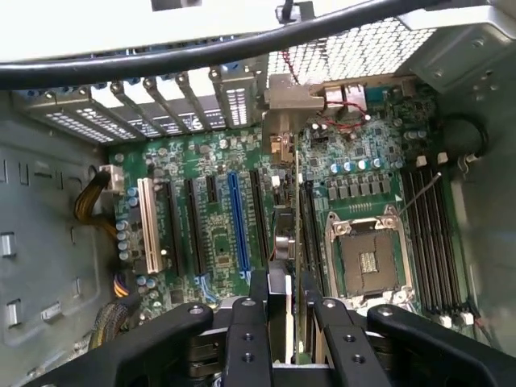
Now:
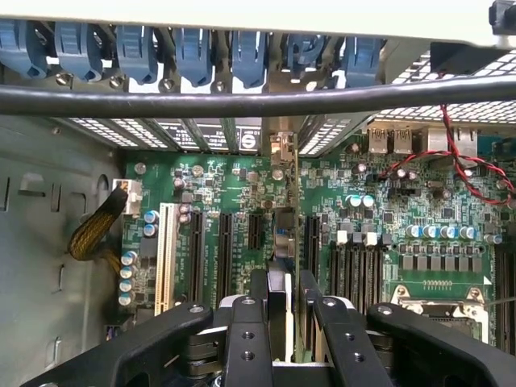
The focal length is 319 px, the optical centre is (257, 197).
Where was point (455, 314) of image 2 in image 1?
[376, 227]
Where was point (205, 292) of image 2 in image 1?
[183, 241]
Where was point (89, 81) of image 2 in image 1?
[65, 92]
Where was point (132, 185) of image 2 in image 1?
[114, 169]
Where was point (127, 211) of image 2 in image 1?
[113, 188]
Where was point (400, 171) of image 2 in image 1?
[314, 125]
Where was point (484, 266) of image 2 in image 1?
[393, 187]
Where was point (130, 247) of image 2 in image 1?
[121, 218]
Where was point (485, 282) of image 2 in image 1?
[397, 199]
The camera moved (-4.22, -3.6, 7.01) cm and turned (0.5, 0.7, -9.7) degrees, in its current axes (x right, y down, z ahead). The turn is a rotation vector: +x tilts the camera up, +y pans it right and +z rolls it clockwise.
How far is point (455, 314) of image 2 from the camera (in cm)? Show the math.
In image 1: (376, 227)
Lens distortion: small
With the camera's turn undone = (376, 227) rotated by (-0.5, -0.7, 9.7) degrees = (365, 249)
Shift in x = 365 - 455 = -90 px
Pixels from centre = 365 - 257 = 108 px
Depth = (focal length · move right - pixels from centre · move ahead) / shift = (319 · (-4.22) - 108 · 7.01) / (-90) = (-1346.18 - 757.08) / (-90) = -2103.26 / (-90) = 23.4 cm
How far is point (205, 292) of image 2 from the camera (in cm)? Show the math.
In image 1: (183, 241)
Lens distortion: small
With the camera's turn undone = (183, 241) rotated by (-0.5, -0.7, 9.7) degrees = (172, 230)
Shift in y = 230 - 292 = -62 px
Pixels from centre = 230 - 197 = 33 px
Depth = (focal length · move down - pixels from centre · move ahead) / shift = (319 · (-3.6) - 33 · 7.01) / (-62) = (-1148.4 - 231.33) / (-62) = -1379.73 / (-62) = 22.3 cm
